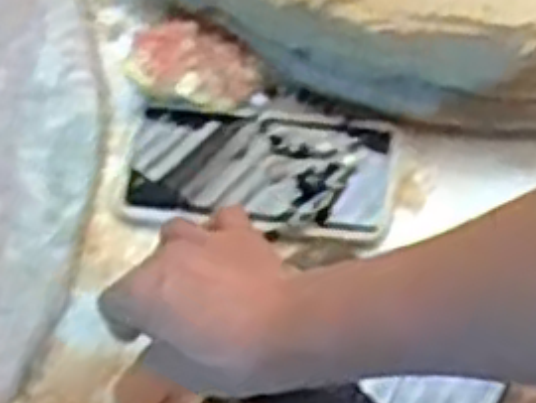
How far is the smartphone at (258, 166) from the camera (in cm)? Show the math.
Edge pixels: (128, 156), (393, 190)
Physical span across the view ≈ 16.2 cm
Span in the image = √((393 − 128)² + (190 − 156)²) = 267 px
Focal length ≈ 1210 px
Depth = focal length × physical span / span in the image = 1210 × 16.2 / 267 = 73.4 cm
